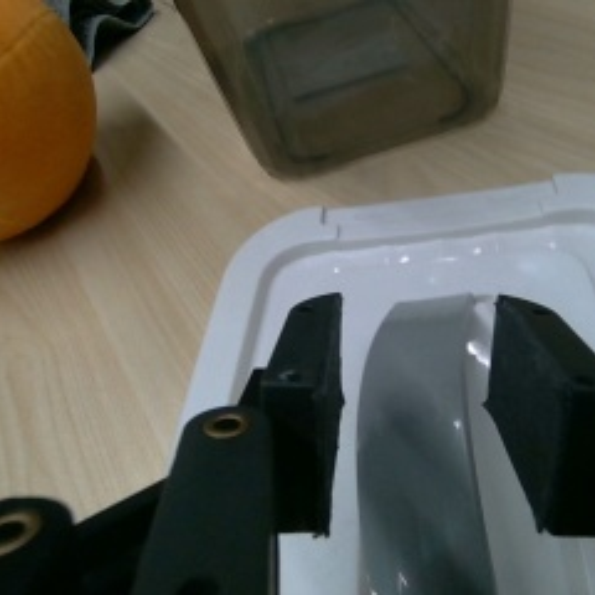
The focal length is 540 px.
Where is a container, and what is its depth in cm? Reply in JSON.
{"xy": [348, 78], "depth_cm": 22.8}
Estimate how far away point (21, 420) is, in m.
0.19
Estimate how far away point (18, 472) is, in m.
0.18
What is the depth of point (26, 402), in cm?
19.8
